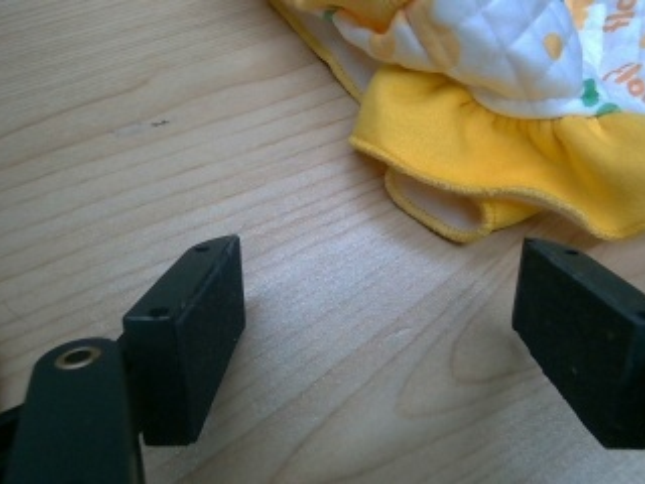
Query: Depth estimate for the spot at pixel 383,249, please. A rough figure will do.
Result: Roughly 12 cm.
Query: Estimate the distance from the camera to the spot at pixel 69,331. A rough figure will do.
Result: Roughly 10 cm.
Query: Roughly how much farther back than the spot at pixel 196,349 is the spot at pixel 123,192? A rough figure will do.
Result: Roughly 6 cm.
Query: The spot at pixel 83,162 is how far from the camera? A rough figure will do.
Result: Roughly 13 cm.
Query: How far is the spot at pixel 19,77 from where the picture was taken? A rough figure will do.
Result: Roughly 15 cm.
